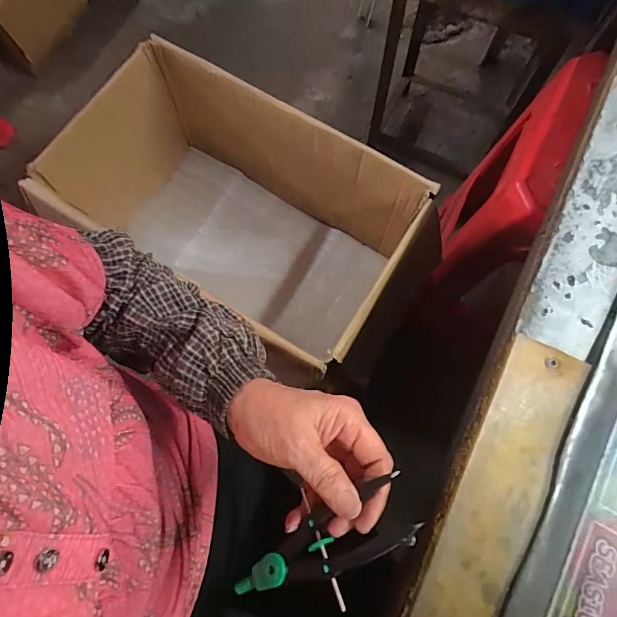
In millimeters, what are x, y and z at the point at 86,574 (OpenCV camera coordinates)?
(-137, 164, 256)

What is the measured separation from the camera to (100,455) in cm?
27.7

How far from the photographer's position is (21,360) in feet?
0.756

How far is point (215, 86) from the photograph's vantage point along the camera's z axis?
636mm

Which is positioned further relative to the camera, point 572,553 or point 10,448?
point 572,553

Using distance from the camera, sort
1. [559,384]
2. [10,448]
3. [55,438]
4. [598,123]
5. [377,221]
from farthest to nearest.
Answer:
[377,221]
[598,123]
[559,384]
[55,438]
[10,448]

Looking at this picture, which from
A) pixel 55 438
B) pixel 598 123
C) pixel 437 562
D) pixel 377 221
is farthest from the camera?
pixel 377 221

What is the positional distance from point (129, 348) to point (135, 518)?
138 millimetres

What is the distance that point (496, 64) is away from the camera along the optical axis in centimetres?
118.3

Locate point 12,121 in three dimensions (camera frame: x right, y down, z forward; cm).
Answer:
(-97.7, -61.7, 137.2)

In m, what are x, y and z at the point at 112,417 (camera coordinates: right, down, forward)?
(-0.140, 0.078, 0.297)

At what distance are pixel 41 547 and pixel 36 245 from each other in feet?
0.586

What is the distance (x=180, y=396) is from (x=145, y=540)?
0.112 metres

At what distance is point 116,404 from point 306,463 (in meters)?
0.147

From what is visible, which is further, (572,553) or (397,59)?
(397,59)

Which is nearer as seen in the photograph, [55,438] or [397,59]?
[55,438]

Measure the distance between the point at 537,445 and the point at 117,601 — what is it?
308 millimetres

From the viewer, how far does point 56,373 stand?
0.823 feet

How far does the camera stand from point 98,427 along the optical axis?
27.9cm

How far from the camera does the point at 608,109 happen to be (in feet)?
1.215

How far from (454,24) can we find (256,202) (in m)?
0.924

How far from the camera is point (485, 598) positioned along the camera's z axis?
0.266 metres

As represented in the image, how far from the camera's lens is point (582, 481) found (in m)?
0.285
